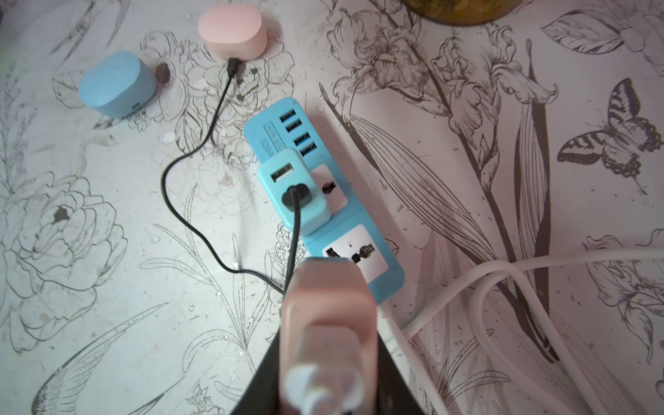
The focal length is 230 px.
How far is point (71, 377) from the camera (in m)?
0.183
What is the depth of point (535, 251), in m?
0.181
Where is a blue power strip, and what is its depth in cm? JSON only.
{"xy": [280, 128], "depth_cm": 17.7}
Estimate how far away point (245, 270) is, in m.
0.188
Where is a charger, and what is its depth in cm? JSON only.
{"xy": [284, 172], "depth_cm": 12.5}
